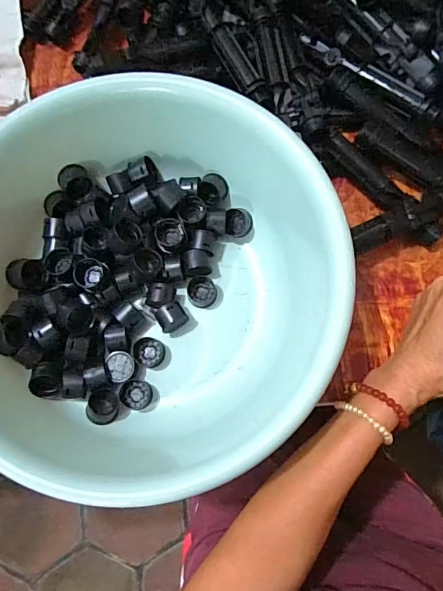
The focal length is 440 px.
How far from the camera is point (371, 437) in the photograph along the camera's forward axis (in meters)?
0.31

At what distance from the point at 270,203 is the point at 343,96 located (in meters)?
0.12

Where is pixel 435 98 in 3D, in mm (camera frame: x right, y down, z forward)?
(184, -168, 385)

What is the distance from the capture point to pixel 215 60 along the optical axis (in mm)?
397

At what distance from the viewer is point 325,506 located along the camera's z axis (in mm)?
300

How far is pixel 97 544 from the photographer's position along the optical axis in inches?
37.54

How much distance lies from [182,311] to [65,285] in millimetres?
100

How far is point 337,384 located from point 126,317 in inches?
7.45

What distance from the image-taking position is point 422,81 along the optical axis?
390 mm

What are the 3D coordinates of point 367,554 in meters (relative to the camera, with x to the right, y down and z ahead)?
(0.128, 0.228, 0.373)

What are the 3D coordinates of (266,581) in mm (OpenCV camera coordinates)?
(30, 193, 285)

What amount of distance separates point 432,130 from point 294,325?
218 millimetres

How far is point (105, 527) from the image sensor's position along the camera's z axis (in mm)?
959

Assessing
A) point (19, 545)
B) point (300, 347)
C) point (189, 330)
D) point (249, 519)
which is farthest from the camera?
point (19, 545)

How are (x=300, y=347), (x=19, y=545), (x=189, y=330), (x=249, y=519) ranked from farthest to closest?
(x=19, y=545) → (x=189, y=330) → (x=300, y=347) → (x=249, y=519)

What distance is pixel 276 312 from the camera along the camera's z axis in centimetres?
36.9

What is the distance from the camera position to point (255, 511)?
0.31m

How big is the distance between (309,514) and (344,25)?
417 millimetres

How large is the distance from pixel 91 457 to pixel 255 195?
0.25 m

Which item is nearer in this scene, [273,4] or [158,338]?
[158,338]

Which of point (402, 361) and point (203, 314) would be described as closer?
point (402, 361)

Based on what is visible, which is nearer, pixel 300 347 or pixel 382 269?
pixel 300 347

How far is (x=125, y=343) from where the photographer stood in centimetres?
36.5
